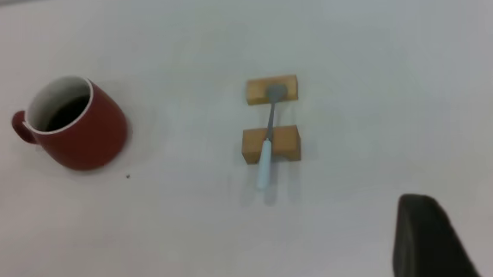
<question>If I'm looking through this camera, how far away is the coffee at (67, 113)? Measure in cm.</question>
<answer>Around 62.8 cm.</answer>
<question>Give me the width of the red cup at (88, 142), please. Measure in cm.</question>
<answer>Around 11.1 cm.</answer>
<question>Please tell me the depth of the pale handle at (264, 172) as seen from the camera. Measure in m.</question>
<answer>Around 0.529 m.</answer>
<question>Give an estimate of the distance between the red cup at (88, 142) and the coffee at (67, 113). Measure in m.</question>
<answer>Around 0.063 m.</answer>
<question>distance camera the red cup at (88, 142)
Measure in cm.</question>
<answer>Around 58.9 cm.</answer>
